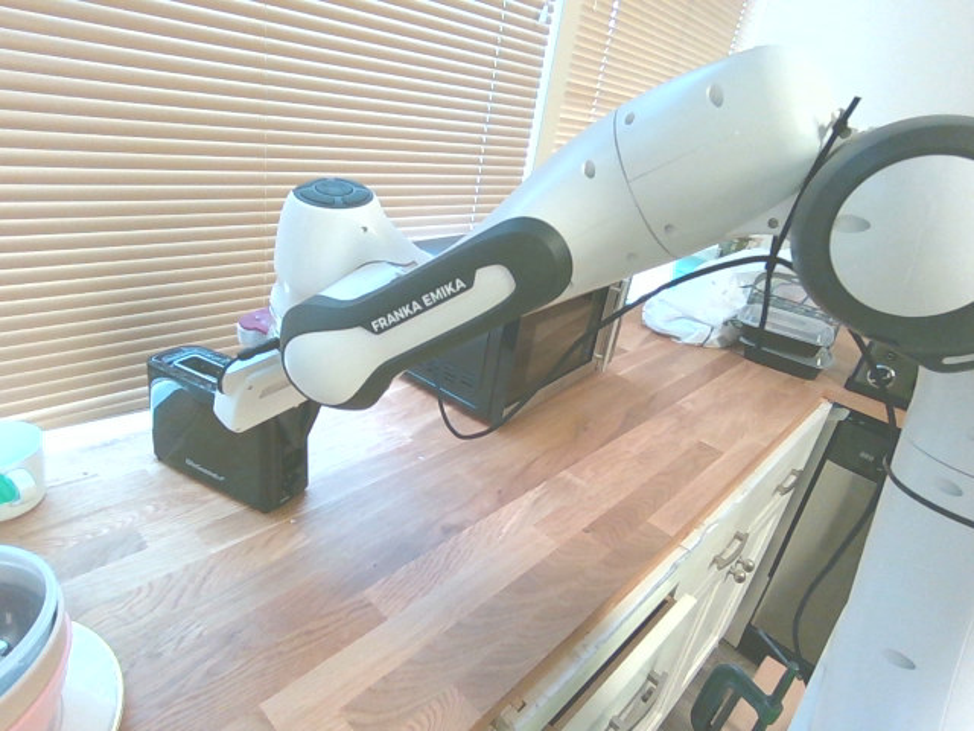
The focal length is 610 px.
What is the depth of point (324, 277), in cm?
54.1
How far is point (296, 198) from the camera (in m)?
0.519
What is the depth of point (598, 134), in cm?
38.6
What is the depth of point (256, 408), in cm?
61.5
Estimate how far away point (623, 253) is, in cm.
39.6
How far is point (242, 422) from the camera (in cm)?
61.1
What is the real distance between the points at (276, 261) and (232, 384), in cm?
12.9
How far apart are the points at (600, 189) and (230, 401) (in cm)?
41.0
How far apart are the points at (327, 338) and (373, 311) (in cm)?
4.6
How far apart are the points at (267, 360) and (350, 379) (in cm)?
18.1
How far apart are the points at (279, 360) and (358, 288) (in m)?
0.165
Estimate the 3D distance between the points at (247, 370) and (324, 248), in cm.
15.3
